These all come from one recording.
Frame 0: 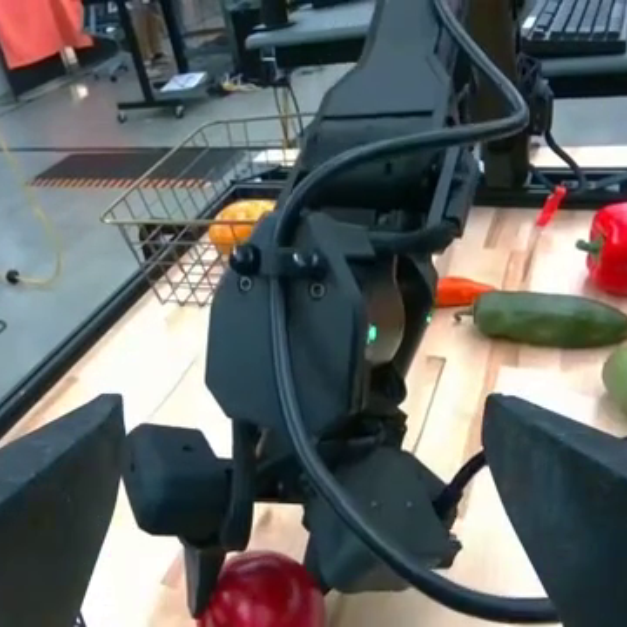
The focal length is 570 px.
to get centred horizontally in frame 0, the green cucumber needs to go left.
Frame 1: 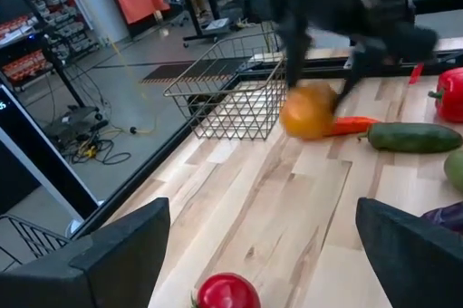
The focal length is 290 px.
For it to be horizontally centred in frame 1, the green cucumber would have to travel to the left.
